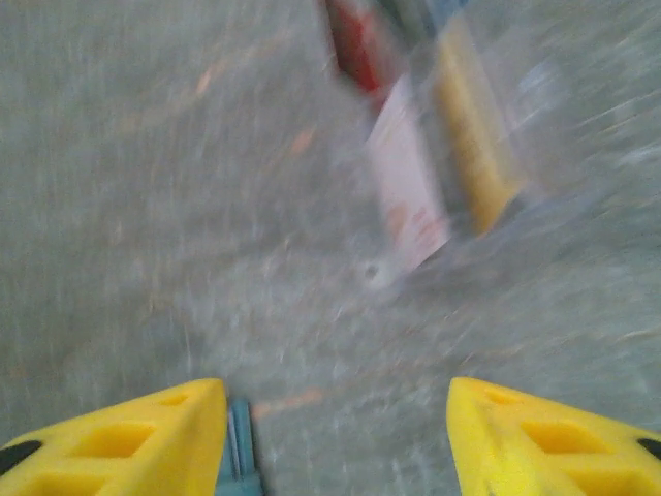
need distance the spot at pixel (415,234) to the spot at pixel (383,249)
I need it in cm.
roughly 5.6 centimetres
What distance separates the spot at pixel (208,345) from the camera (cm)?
roughly 25.9 centimetres
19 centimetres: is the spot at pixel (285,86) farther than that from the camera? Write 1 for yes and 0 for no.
1
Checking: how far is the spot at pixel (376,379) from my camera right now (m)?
roughly 0.223 metres
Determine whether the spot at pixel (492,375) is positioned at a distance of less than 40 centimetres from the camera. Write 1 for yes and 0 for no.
1
